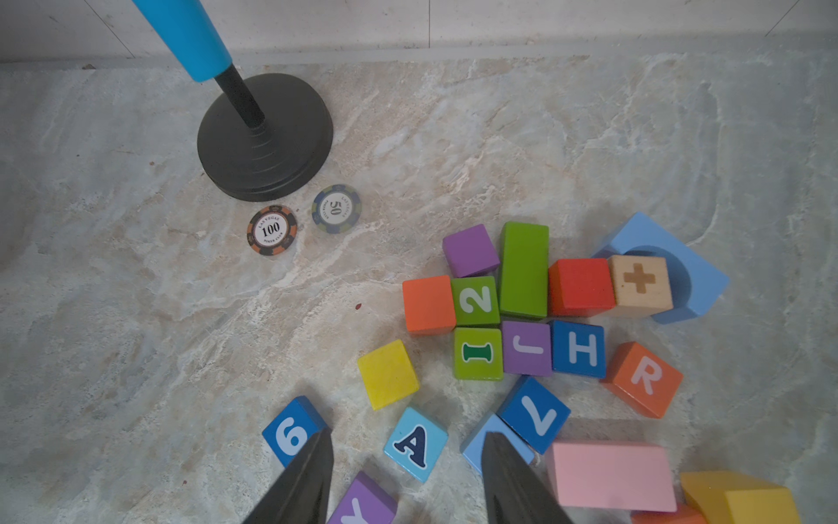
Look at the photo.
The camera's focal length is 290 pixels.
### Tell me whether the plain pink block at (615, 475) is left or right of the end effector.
right

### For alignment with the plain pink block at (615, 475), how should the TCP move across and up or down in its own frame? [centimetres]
11.6 cm right, then 7.6 cm down

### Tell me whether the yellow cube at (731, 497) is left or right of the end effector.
right

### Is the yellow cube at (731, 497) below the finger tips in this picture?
yes

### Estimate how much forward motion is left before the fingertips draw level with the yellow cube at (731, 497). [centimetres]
2.3 cm

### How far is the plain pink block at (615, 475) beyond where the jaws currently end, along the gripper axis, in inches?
1.5 in

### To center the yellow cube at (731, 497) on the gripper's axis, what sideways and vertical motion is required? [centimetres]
16.0 cm right, then 6.6 cm down

